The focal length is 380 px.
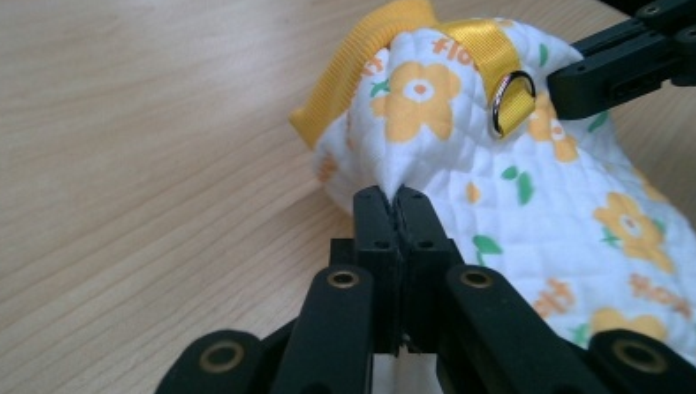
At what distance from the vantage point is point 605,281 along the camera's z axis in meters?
0.10

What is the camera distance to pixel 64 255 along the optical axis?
0.16 metres

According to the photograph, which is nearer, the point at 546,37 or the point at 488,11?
the point at 546,37

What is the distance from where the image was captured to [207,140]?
0.21 m

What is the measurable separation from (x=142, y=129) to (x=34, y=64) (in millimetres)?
86

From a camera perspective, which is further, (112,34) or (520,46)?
(112,34)

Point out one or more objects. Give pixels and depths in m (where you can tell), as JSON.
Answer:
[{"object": "metal D-ring", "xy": [513, 103]}, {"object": "garment", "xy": [539, 214], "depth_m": 0.114}]

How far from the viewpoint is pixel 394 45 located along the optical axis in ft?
0.41

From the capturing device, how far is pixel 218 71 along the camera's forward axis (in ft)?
0.81

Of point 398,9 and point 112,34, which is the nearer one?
point 398,9

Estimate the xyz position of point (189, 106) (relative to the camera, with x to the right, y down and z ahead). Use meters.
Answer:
(-0.093, -0.053, 0.225)

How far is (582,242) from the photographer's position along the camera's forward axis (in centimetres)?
10.8

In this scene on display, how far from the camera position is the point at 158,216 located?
0.18 metres

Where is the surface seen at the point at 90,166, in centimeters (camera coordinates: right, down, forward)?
(-12.9, -1.5, 19.2)

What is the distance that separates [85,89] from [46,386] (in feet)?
0.53

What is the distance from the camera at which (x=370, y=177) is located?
0.11 metres

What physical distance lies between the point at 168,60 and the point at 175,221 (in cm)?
12.3

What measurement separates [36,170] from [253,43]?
0.502 ft
